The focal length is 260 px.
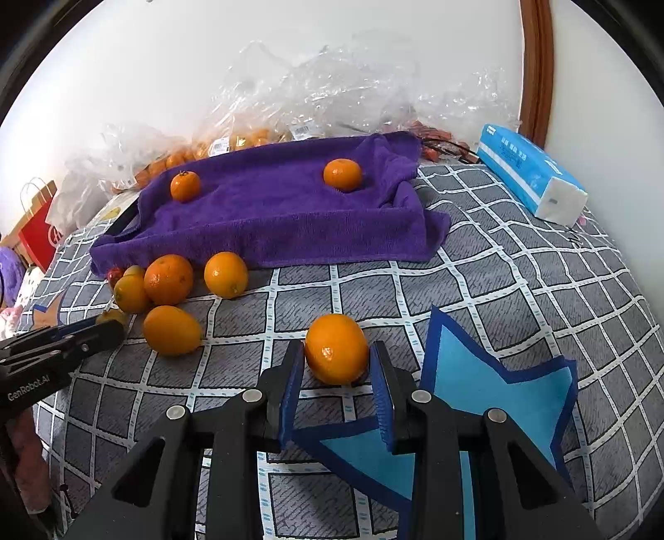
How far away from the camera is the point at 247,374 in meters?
0.125

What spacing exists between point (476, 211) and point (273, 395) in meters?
0.242

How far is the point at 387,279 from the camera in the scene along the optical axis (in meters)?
0.167

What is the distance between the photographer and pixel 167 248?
17.1 cm

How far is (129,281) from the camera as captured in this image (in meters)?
0.148

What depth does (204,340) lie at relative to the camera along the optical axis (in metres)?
0.143

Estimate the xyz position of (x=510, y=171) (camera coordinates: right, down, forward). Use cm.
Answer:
(20.7, -13.3, 23.2)

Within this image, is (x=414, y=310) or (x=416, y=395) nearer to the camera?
(x=416, y=395)

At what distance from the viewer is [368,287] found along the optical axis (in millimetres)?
163

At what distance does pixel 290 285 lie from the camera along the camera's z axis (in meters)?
0.171

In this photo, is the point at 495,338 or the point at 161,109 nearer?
the point at 495,338

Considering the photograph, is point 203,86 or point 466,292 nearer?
point 466,292

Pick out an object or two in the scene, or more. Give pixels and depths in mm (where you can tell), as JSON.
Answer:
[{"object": "blue tissue pack", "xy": [531, 175], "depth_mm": 196}, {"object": "red paper bag", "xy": [40, 237]}, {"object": "orange", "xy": [336, 357], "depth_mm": 100}]

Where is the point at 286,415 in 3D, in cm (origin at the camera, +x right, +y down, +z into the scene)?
(-1.6, 4.2, 7.2)

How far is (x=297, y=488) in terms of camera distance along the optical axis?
0.083 meters

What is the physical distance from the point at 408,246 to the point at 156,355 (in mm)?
188

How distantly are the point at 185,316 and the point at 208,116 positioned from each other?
437 millimetres

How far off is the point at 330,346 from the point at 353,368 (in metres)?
0.013
